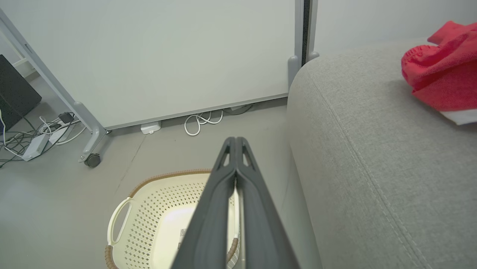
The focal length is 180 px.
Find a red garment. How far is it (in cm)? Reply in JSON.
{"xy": [434, 70], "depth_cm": 19.1}
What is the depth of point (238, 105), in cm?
85.0
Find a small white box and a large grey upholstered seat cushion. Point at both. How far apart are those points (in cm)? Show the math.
Small white box: at (149, 127), depth ≈ 91.5 cm
Large grey upholstered seat cushion: at (385, 156), depth ≈ 20.9 cm
Difference across the image ≈ 61.7 cm
Depth difference = 91.5 − 20.9 = 70.6 cm
Total distance = √(difference across the image² + depth difference²) = √(61.7² + 70.6²) = 93.8 cm
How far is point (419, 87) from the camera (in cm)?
22.3
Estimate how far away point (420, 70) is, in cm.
20.9
